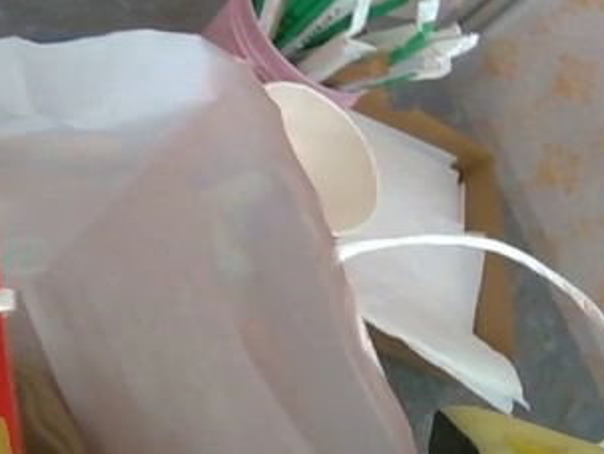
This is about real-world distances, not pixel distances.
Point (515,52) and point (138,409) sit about 68.4 cm from each other.
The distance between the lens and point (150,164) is 30.1 cm.
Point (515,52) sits 89.5 cm from the camera.
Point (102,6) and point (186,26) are 7.9 cm apart.
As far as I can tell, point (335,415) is 25.3 cm from the camera.
